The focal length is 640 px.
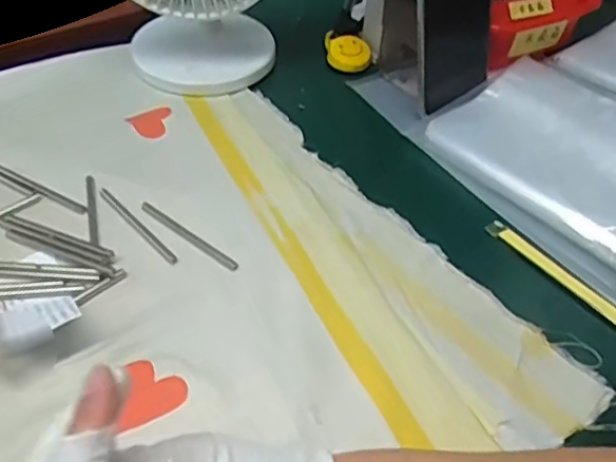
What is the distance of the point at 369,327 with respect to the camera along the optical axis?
0.42 m

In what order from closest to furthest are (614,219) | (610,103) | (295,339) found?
(295,339)
(614,219)
(610,103)

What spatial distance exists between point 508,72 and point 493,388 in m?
0.31

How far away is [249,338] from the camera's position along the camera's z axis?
0.40 meters

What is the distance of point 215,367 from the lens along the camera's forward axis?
381 mm

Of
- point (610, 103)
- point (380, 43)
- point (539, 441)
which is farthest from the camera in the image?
point (380, 43)

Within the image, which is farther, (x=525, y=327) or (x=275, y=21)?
(x=275, y=21)

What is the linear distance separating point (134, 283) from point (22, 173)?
0.15 m

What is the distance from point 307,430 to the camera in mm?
353

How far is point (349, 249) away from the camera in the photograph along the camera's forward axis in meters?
0.46

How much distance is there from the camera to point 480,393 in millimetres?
379

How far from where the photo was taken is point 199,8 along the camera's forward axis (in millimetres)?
531

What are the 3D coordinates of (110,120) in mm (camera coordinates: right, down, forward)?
(-165, -92, 534)

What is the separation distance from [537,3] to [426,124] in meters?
0.18

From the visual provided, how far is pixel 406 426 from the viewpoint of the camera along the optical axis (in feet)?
1.21

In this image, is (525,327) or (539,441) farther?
(525,327)

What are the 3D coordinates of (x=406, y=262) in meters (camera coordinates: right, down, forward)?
(0.069, 0.022, 0.445)

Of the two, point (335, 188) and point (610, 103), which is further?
point (610, 103)

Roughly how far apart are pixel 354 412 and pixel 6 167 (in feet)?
1.08

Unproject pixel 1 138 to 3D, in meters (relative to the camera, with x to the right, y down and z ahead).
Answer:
(-0.247, -0.074, 0.515)

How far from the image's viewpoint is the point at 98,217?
1.513ft

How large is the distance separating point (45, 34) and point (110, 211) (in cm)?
21.6

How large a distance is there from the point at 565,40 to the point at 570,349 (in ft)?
1.17
